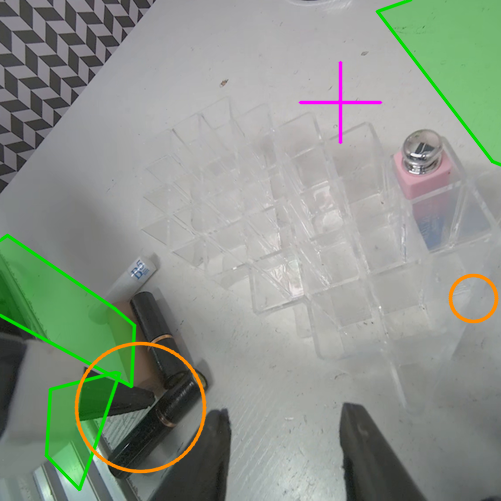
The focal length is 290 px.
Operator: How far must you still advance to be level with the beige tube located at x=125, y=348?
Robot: 10.9 cm
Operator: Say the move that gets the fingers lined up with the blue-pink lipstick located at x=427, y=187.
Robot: right 7.0 cm / up 5.0 cm
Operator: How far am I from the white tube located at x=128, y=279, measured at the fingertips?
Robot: 21.6 cm
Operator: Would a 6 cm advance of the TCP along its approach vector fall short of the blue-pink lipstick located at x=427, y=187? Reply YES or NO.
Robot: YES
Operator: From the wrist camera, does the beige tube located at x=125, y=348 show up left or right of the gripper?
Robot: left
